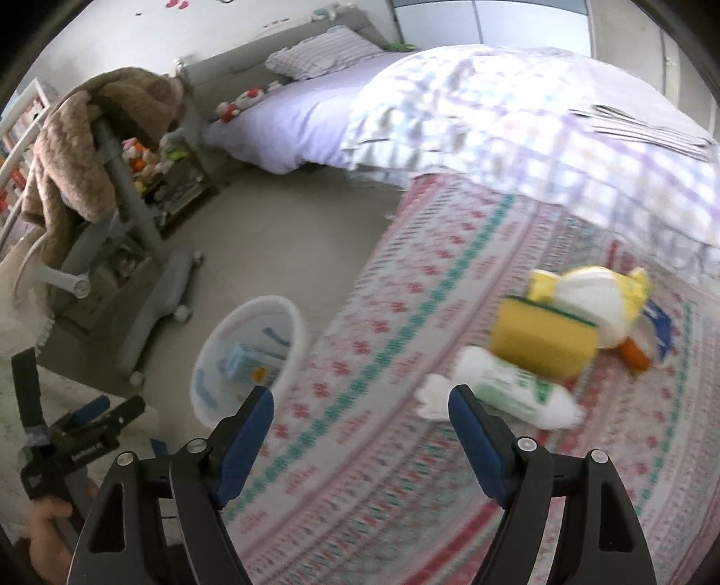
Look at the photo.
Give a pixel on a patterned bedspread, and its distance along the optical axis in cm.
(405,473), 19.7 cm
Give a pixel on a yellow-and-white wrapper, and its distance along the optical axis in cm.
(594,297), 16.8 cm
